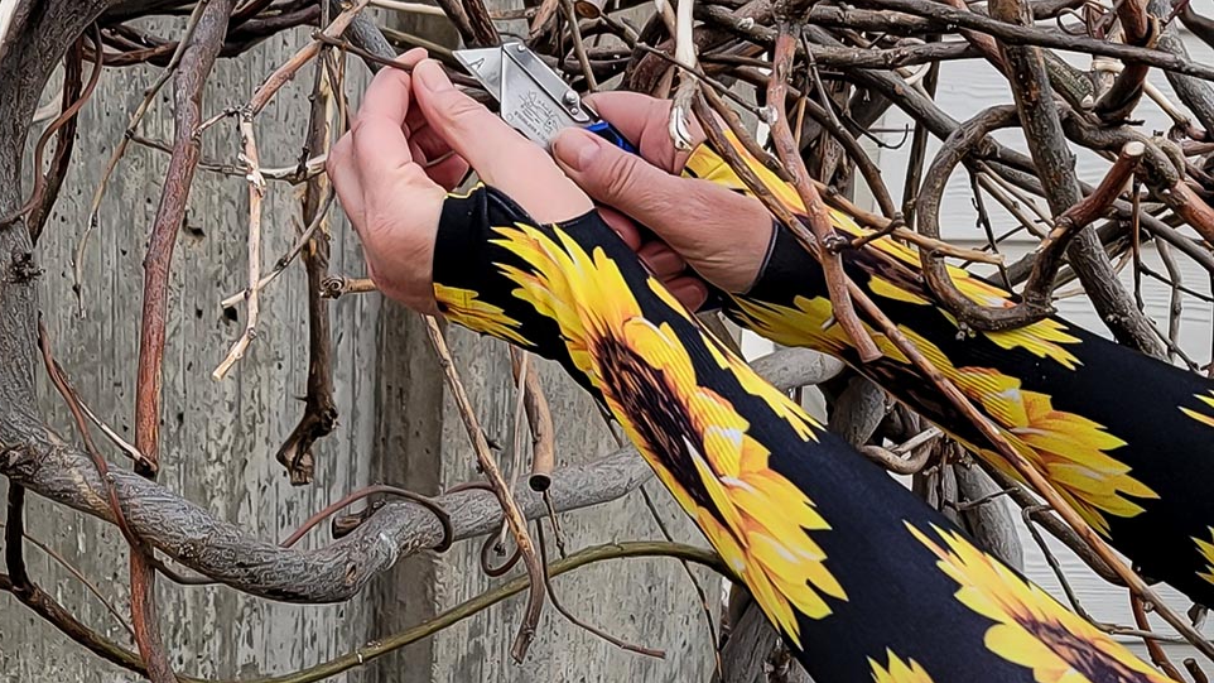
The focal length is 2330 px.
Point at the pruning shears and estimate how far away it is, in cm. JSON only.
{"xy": [534, 94], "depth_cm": 118.7}
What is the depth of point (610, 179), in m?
1.178
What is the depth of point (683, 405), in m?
1.020
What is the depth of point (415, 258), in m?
1.088
